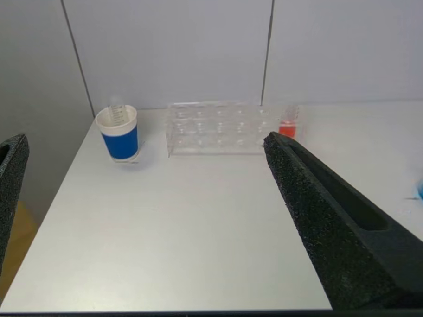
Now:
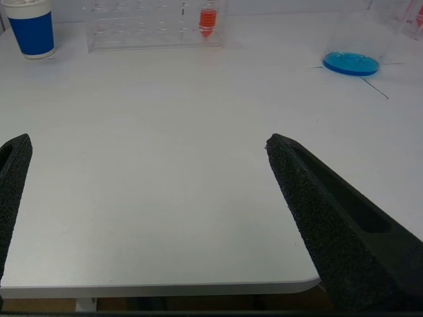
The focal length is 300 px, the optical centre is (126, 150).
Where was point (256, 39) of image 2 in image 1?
[340, 147]
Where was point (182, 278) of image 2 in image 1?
out of view
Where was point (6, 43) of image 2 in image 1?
[96, 137]
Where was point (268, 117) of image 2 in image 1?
hidden
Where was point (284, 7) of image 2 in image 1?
[377, 97]
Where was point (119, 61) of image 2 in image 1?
[197, 173]
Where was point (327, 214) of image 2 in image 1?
on the gripper
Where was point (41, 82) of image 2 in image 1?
[128, 194]
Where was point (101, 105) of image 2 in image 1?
[180, 234]
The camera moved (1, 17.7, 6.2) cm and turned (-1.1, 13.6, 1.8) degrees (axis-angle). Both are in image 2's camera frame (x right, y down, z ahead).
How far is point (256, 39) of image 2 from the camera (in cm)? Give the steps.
Same point in image 1: (340, 147)
Lens distortion: small
Corrected for the turn = (340, 147) rotated by (1.1, -13.6, -1.8) degrees = (246, 137)
Disparity in y = 137 - 39 = 98 px
Pixels from centre = 137 - 150 = -13 px
Depth = (focal length · move down - pixels from centre · move ahead) / disparity = (300 · 17.7 - (-13) · 6.2) / 98 = (5310 - (-80.6)) / 98 = 5390.6 / 98 = 55.0 cm
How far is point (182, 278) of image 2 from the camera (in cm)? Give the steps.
Same point in image 1: out of view, so can't triangulate
Estimated depth ≈ 21.6 cm
